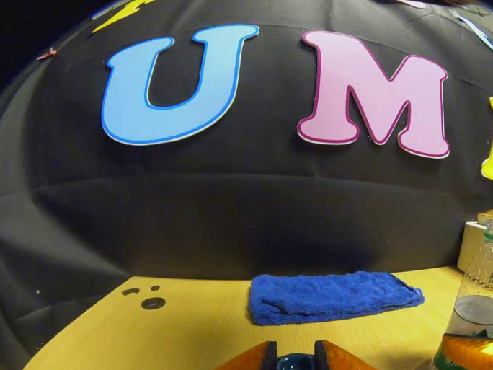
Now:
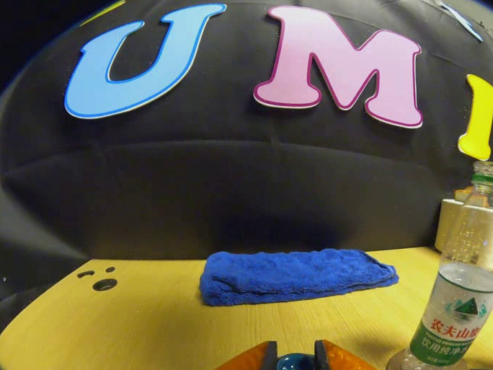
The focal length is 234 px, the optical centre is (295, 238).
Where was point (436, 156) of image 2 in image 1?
[461, 182]
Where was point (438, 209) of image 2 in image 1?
[461, 232]
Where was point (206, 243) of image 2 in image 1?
[247, 264]
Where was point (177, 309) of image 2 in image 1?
[228, 328]
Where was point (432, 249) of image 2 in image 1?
[455, 268]
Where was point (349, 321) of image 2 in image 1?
[382, 337]
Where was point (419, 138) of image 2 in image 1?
[446, 166]
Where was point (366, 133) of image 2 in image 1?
[398, 164]
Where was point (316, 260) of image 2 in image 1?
[351, 282]
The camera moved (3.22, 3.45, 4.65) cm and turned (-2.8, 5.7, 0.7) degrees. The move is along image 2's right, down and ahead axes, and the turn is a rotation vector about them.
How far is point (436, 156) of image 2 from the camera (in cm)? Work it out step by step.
Match in image 1: (461, 182)
Lens distortion: too large to triangulate
Depth by eye: about 44.3 cm
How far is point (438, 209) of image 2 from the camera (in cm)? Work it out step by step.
Match in image 1: (461, 232)
Lens distortion: too large to triangulate
Depth by eye: about 52.9 cm
